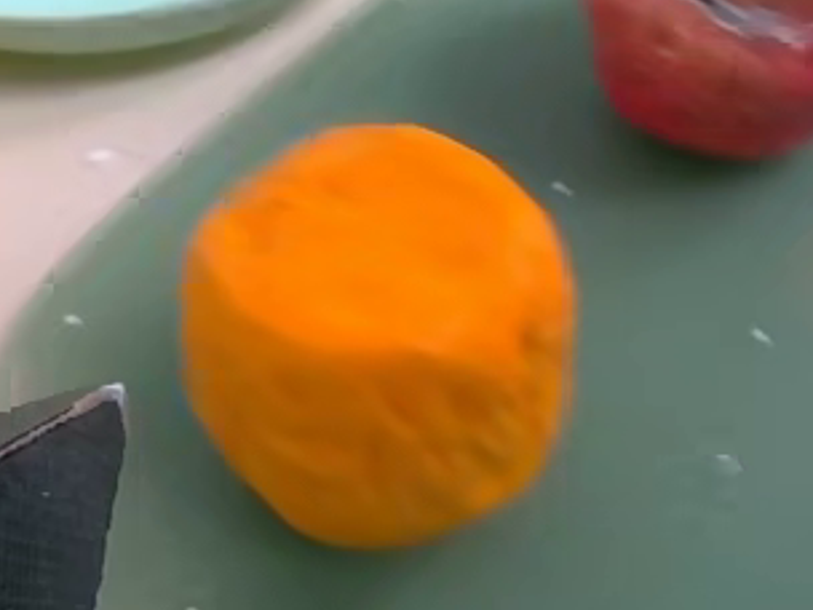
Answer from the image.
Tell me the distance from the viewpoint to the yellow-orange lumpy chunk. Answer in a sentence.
That's 0.157 m.
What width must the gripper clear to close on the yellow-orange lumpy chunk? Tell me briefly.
0.062 m or so.
